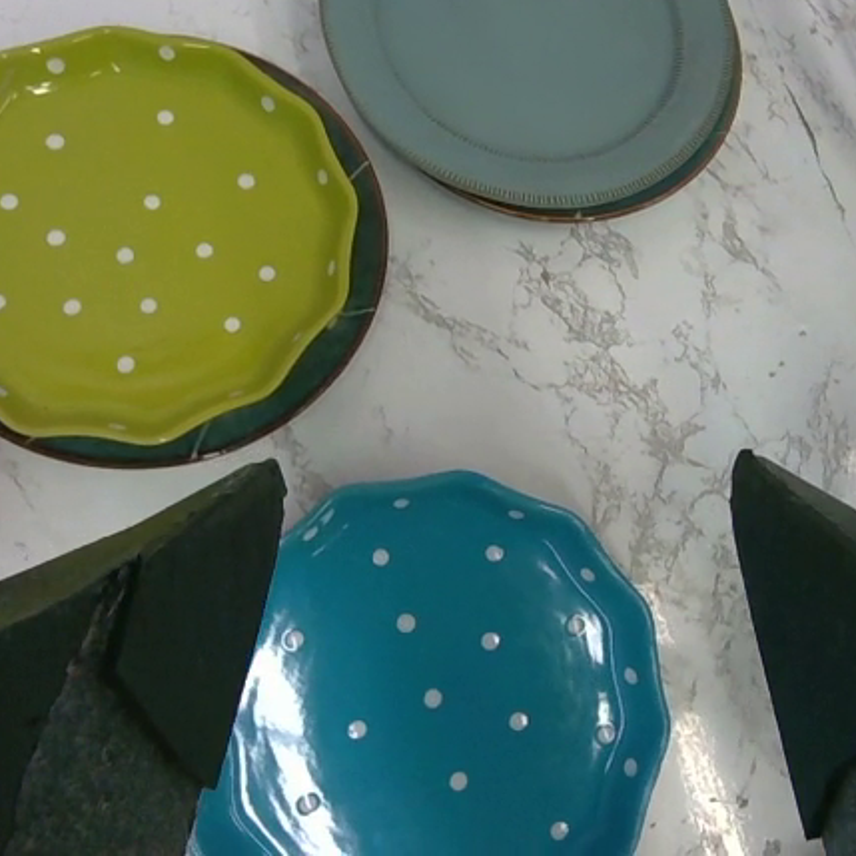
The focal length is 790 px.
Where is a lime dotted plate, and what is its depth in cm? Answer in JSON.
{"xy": [110, 228], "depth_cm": 35.2}
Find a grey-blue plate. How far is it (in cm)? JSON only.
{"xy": [533, 40], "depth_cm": 41.8}
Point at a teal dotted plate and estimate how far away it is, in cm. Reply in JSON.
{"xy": [443, 677], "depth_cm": 32.9}
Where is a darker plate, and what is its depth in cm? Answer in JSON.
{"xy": [362, 258], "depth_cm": 36.7}
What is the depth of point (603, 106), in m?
0.415
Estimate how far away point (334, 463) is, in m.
0.372
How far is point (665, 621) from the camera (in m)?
0.380
